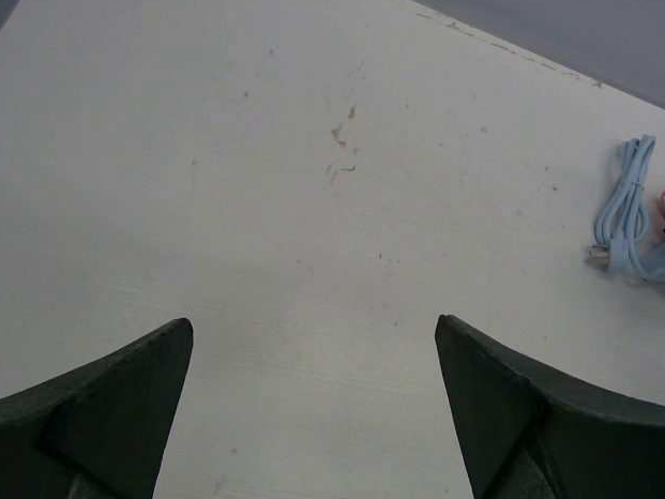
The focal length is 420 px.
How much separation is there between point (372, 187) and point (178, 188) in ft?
0.581

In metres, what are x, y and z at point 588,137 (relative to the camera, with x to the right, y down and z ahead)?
(0.331, -0.145, 0.532)

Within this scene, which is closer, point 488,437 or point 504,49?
point 488,437

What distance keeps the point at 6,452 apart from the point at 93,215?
0.973 feet

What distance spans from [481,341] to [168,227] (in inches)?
11.24

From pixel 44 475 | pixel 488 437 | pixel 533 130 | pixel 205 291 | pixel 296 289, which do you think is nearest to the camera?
pixel 44 475

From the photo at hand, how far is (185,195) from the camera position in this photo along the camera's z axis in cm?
34.9

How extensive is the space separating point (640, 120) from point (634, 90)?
57 mm

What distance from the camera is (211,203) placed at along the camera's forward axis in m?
0.353

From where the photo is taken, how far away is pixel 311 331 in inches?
13.46

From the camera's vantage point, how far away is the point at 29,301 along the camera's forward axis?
11.46 inches

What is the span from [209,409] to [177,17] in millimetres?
363

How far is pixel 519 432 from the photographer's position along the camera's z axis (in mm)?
83

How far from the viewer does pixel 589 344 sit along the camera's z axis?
0.422 metres

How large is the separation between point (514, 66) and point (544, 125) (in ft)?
0.293

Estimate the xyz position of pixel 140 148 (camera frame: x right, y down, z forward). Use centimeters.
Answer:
(-16.1, -8.5, 35.1)

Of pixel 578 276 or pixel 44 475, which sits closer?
pixel 44 475

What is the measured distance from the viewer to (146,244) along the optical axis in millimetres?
327

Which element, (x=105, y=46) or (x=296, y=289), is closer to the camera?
(x=296, y=289)

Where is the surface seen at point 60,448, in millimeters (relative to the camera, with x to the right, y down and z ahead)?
(-50, 37, 76)

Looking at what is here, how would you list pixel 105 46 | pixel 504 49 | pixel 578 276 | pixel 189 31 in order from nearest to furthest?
pixel 105 46, pixel 189 31, pixel 578 276, pixel 504 49

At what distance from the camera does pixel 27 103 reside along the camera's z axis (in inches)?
13.25

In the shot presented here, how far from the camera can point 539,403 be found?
0.076 meters
